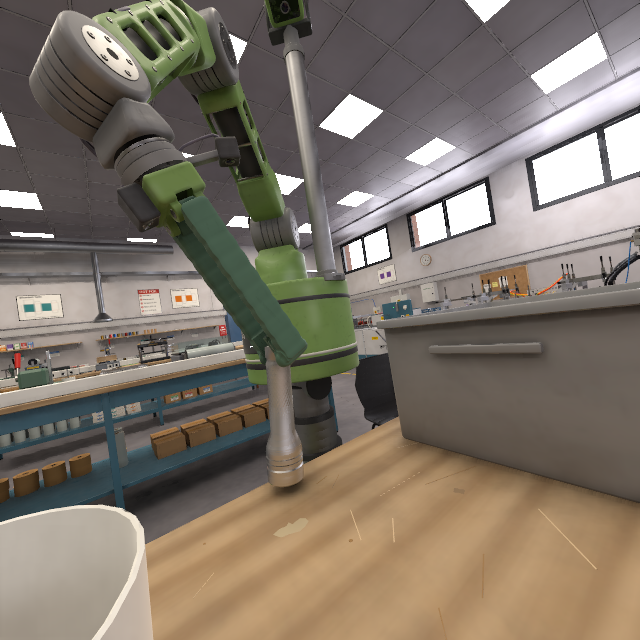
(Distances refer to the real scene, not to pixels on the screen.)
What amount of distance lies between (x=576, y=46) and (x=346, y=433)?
475.9 cm

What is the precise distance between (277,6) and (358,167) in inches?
181.81

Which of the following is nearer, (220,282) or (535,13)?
(220,282)

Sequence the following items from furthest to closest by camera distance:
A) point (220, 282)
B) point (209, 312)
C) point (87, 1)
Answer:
point (209, 312)
point (87, 1)
point (220, 282)

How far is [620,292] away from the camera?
0.227 metres

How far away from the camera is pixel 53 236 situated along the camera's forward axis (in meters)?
5.819

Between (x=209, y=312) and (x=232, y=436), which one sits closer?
(x=232, y=436)

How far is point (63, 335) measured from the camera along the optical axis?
581.5 centimetres

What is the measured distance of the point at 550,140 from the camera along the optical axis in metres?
4.991

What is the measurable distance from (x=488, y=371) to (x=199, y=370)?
81.44 inches

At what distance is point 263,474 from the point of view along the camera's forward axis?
2.180 m

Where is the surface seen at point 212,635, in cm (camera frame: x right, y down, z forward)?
(-7.0, 20.5, 18.7)

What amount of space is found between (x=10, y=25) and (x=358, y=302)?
8.220 meters

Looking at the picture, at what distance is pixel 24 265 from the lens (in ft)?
18.296

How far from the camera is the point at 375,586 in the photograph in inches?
8.03

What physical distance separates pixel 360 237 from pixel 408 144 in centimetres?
449.9

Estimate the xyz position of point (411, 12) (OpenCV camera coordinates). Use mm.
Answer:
(792, -2663, 2492)

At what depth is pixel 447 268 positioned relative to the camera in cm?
690.2

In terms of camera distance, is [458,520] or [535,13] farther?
[535,13]

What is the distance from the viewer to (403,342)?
40.8 cm

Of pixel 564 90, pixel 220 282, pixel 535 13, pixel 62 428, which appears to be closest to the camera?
pixel 220 282

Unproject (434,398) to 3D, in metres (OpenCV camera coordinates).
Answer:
(0.151, 0.104, 0.380)

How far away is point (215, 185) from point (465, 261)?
17.817ft
